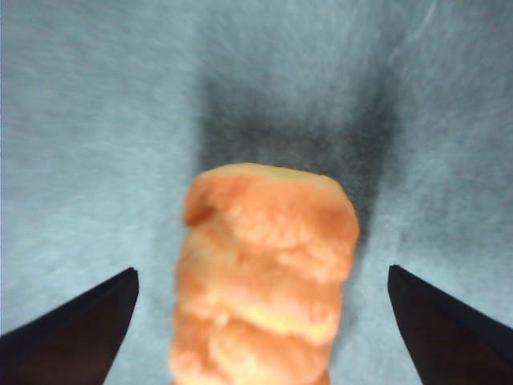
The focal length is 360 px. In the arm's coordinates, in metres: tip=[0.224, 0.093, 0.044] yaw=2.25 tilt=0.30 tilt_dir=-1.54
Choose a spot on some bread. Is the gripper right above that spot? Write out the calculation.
Bread: at (264, 273)
Where the gripper would land: (265, 278)
Error right in the picture ~ 0.004 m
Error up in the picture ~ 0.010 m
Picture right, in the arm's axes = (cos(yaw), sin(yaw)) = (cos(2.25), sin(2.25)) = (-0.628, 0.778)
Picture up, in the arm's axes = (-sin(yaw), cos(yaw)) = (-0.778, -0.628)
Move = error right * picture right + error up * picture up = 0.004 * (-0.628, 0.778) + 0.010 * (-0.778, -0.628) = (-0.010, -0.003) m
Goal = tip + move = (0.224, 0.093) + (-0.010, -0.003) = (0.214, 0.090) m
Length of the move = sqrt((-0.010)**2 + (-0.003)**2) = 0.010 m
Lined up (within 0.02 m)? 0.010 < 0.02, so yes
